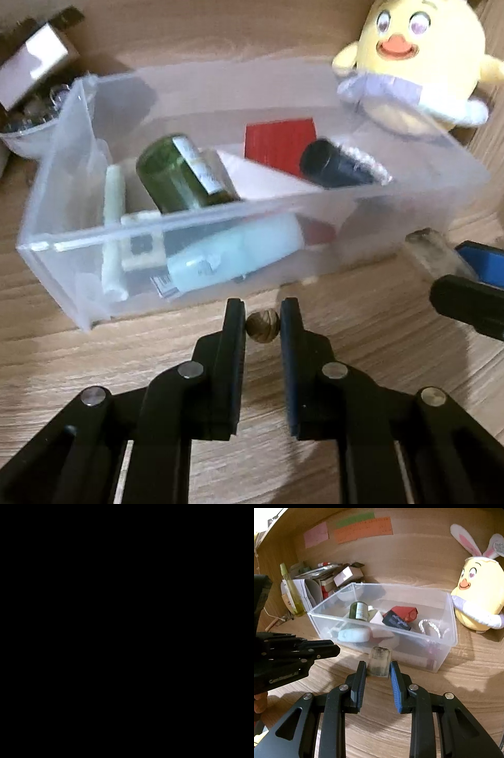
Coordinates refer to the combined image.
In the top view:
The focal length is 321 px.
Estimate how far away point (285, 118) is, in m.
0.284
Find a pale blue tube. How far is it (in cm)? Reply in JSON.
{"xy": [233, 251], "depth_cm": 14.5}
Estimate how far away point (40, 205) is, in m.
0.112
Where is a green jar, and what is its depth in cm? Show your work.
Pixel: (181, 173)
Opposite edges: (155, 202), (206, 162)
Apparent size = √((206 - 155)² + (202 - 162)²) = 65 px
Real size ≈ 3.7 cm
Depth = focal length · real size / apparent size = 321 · 3.7 / 65 = 18.3 cm
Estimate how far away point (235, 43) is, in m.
0.312
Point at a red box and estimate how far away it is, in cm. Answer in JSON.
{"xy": [280, 141], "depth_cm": 23.6}
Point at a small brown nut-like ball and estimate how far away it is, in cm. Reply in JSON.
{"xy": [263, 327], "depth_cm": 12.0}
